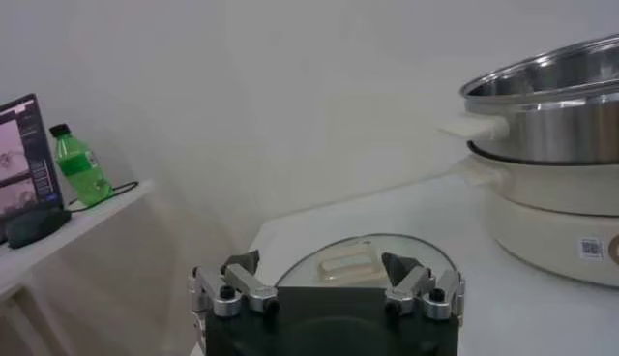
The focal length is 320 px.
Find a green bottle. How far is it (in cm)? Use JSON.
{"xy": [78, 164], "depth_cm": 61.8}
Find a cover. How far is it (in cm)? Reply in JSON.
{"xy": [367, 259], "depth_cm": 43.6}
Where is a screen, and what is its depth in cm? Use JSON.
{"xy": [19, 155], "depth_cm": 69.9}
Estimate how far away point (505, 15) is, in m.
0.594
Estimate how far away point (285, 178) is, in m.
0.783
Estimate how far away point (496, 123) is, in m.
0.342
